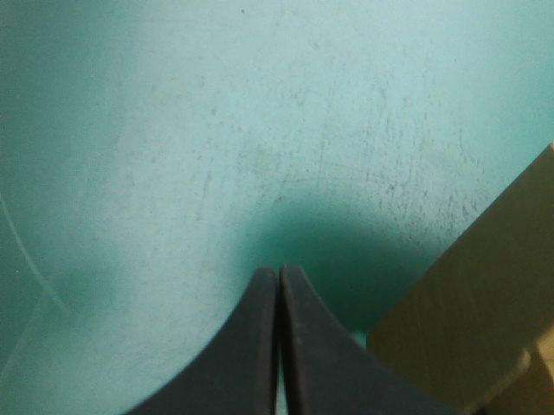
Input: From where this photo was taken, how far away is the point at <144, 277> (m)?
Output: Roughly 0.264m from the viewpoint.
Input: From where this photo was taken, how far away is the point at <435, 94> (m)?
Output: Roughly 0.415m from the viewpoint.
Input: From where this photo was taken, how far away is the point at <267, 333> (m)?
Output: Roughly 0.084m from the viewpoint.
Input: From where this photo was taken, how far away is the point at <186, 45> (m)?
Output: Roughly 0.299m from the viewpoint.
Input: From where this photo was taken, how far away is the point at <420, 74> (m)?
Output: Roughly 0.408m from the viewpoint.
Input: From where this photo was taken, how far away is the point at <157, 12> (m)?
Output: Roughly 0.292m from the viewpoint.
